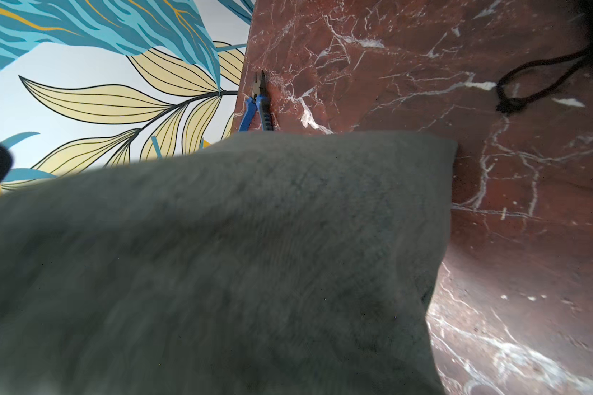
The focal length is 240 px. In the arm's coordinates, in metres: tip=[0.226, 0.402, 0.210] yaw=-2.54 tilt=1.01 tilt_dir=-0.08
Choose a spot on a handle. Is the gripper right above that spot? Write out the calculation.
Handle: at (261, 100)
Spot straight below the gripper: (445, 278)
Offset right in the image: about -0.244 m
Offset up in the image: about 0.243 m
Image right, in the arm's axes = (cos(yaw), sin(yaw)) = (cos(-2.54), sin(-2.54)) = (-0.824, -0.566)
Image up, in the arm's axes = (-sin(yaw), cos(yaw)) = (0.566, -0.824)
Move = offset right * image right + offset up * image up = -0.244 * (-0.824, -0.566) + 0.243 * (0.566, -0.824) = (0.339, -0.062) m
New position = tip + move = (0.226, 0.402) + (0.339, -0.062) = (0.565, 0.340) m
Distance to move = sqrt(0.339^2 + (-0.062)^2) = 0.345 m
Lined up (within 0.02 m)? 0.345 >= 0.02, so no
